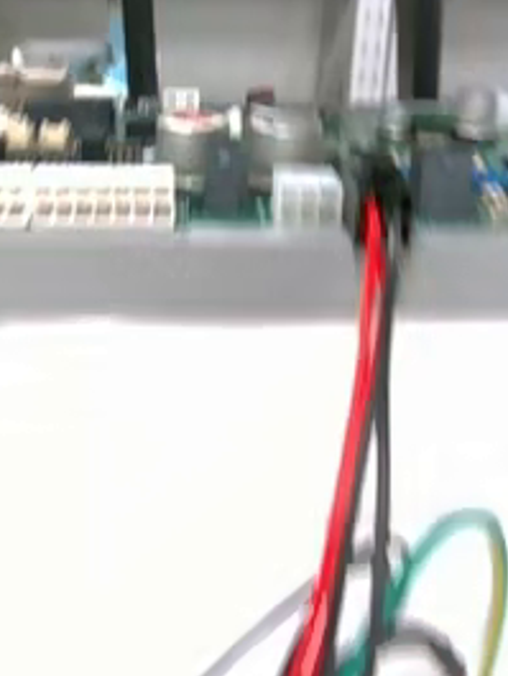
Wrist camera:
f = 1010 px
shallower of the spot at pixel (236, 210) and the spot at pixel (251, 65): The spot at pixel (236, 210).
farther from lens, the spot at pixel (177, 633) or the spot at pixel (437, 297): The spot at pixel (177, 633).
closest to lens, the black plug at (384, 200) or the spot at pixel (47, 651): The black plug at (384, 200).
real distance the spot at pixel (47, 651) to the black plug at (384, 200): 180mm.
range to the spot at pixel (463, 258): 225mm.
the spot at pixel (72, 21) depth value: 2603mm.
